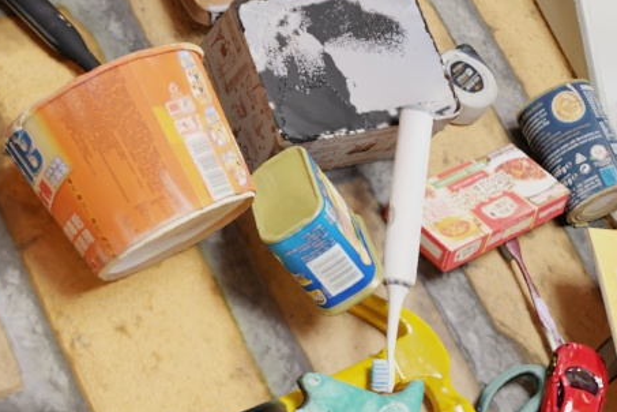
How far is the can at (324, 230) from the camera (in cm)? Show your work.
Opposite edges: (260, 166), (365, 299)
True span across the view ≈ 12.3 cm
Apparent span = √((365 − 260)² + (299 − 166)²) = 169 px
Focal length ≈ 1250 px
Depth = focal length × true span ÷ apparent span = 1250 × 12.3 ÷ 169 = 91.0 cm
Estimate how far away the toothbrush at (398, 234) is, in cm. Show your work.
Opposite edges: (416, 108), (385, 394)
True span across the view ≈ 21.4 cm
Apparent span = √((416 − 385)² + (394 − 108)²) = 288 px
Depth = focal length × true span ÷ apparent span = 1250 × 21.4 ÷ 288 = 92.9 cm
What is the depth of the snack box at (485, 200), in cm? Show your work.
Opposite edges: (422, 254), (561, 183)
True span across the view ≈ 13.1 cm
Apparent span = √((561 − 422)² + (254 − 183)²) = 156 px
Depth = focal length × true span ÷ apparent span = 1250 × 13.1 ÷ 156 = 105.0 cm
